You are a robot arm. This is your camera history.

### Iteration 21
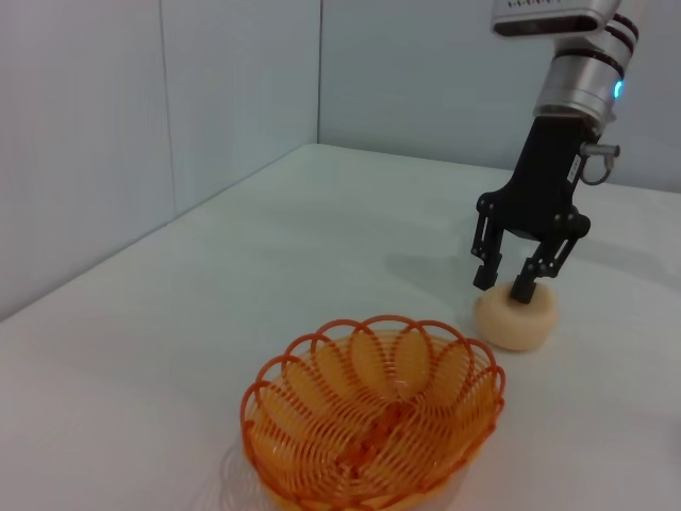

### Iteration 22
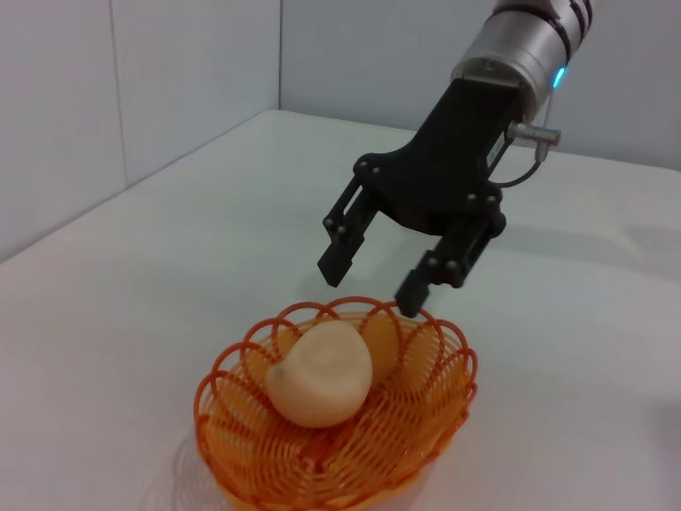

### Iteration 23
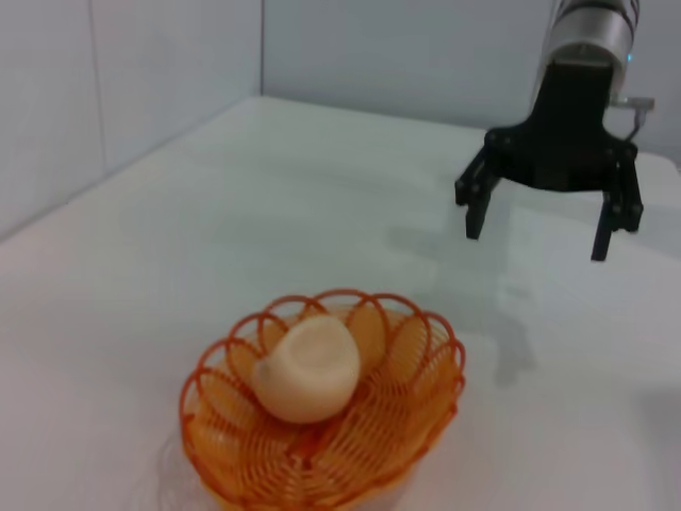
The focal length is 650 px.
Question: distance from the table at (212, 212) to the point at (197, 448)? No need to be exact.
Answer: Somewhere around 33 centimetres.

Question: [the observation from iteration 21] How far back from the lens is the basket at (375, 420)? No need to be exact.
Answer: Estimated at 41 centimetres.

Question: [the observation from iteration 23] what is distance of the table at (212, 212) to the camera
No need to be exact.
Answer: It's about 60 centimetres away.

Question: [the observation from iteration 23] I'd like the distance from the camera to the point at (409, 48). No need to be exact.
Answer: Close to 86 centimetres.

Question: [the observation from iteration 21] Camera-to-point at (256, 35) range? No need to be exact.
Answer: Around 76 centimetres.

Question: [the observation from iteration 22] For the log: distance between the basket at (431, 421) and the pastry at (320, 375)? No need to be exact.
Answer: Around 7 centimetres, point to point.

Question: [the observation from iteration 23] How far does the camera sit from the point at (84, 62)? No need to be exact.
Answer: 56 centimetres from the camera.

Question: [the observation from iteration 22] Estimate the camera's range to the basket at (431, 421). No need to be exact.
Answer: It's 37 centimetres away.

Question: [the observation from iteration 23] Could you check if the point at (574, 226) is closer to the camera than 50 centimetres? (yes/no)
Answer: No.

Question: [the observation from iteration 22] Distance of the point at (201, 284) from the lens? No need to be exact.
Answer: I'd say 51 centimetres.

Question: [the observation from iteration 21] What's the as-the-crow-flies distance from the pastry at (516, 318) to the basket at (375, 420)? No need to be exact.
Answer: Looks like 15 centimetres.

